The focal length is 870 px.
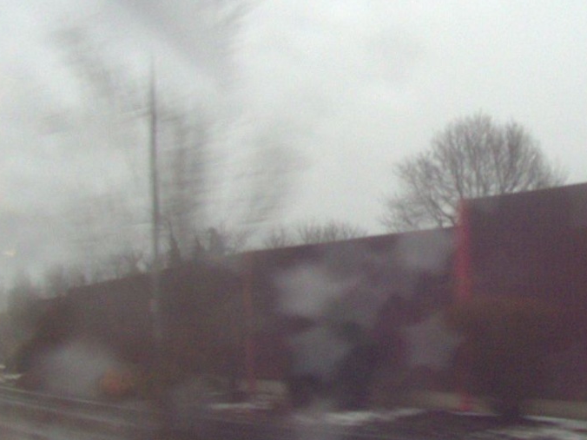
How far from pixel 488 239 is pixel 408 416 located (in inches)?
113

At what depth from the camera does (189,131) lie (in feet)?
15.5

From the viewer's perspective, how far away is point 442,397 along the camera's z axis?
44.7 ft

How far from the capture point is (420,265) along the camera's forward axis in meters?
14.0

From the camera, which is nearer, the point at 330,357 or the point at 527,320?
the point at 527,320

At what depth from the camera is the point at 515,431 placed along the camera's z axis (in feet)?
34.8

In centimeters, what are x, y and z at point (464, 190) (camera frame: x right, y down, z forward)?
(270, -45, 1358)

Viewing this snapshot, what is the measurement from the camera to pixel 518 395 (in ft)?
35.9

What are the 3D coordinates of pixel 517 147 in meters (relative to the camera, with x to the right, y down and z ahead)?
(13.56, -4.23, 51.90)

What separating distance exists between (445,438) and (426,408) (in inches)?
123

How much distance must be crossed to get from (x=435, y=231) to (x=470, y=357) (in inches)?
124

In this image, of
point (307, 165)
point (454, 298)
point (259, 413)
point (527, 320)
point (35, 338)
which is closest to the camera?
point (259, 413)

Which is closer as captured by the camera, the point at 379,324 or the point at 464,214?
the point at 464,214

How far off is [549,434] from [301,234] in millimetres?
6420

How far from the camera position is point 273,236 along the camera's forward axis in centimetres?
505

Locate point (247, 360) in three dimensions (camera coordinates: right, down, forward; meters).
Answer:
(-0.23, 0.73, 4.61)

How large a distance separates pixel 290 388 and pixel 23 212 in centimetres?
169

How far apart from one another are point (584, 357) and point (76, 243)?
8.75 m

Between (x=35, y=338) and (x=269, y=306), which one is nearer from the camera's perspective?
(x=269, y=306)

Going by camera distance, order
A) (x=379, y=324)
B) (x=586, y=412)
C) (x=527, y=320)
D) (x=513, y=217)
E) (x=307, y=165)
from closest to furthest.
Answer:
(x=307, y=165), (x=527, y=320), (x=586, y=412), (x=513, y=217), (x=379, y=324)

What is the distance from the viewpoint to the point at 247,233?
513cm

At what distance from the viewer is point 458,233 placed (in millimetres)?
13527

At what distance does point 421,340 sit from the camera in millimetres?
13990
